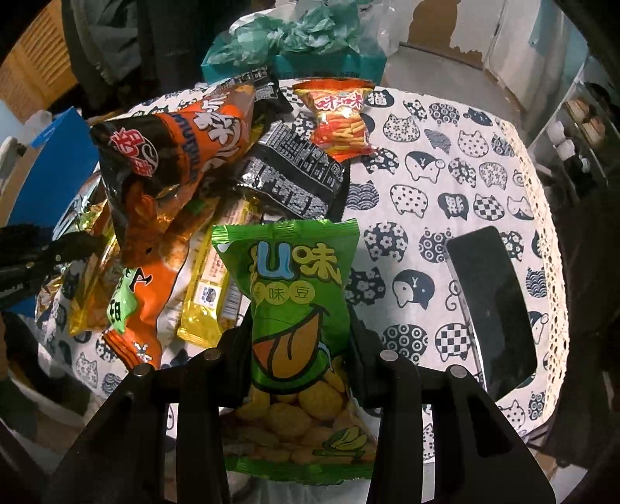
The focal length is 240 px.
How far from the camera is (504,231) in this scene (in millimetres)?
181

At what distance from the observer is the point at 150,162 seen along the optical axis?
0.089 meters

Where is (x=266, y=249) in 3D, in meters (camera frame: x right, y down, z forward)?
(-0.015, -0.001, 0.102)

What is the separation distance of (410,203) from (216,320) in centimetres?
19.9

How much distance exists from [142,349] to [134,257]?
0.062 meters

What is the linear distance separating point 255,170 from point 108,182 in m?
0.104

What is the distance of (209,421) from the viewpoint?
4.9cm

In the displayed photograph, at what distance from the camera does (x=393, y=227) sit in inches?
8.05

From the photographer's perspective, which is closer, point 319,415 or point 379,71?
point 319,415

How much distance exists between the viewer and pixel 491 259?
0.173 m

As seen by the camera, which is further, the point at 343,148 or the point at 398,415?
the point at 343,148

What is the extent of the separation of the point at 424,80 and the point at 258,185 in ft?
3.931

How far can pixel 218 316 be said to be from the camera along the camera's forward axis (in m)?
0.160

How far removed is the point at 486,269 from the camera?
0.558 ft

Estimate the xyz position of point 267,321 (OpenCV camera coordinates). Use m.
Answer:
(-0.012, 0.027, 0.087)

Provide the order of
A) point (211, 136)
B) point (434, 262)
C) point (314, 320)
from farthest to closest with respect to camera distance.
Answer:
point (434, 262) > point (211, 136) > point (314, 320)

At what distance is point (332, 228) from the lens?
0.109 m

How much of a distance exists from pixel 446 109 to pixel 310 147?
200 mm

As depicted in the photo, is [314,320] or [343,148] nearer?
[314,320]

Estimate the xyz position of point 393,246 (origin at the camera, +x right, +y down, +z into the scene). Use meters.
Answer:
(0.082, -0.004, 0.200)

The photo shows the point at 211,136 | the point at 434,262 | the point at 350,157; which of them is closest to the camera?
the point at 211,136

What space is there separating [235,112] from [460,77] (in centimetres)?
150.6

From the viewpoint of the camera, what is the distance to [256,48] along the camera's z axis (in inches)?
10.33
